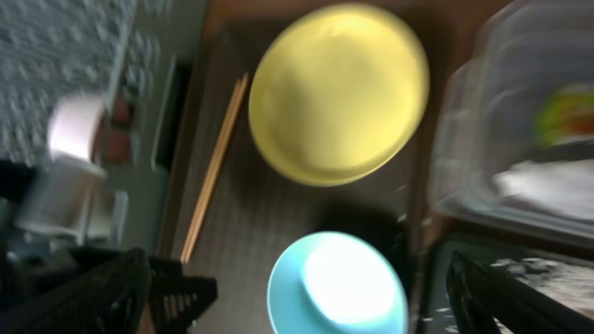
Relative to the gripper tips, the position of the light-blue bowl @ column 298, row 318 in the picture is lower.
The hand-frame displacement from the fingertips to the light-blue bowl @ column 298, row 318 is 3 millimetres right, 181 millimetres down and 129 millimetres forward.
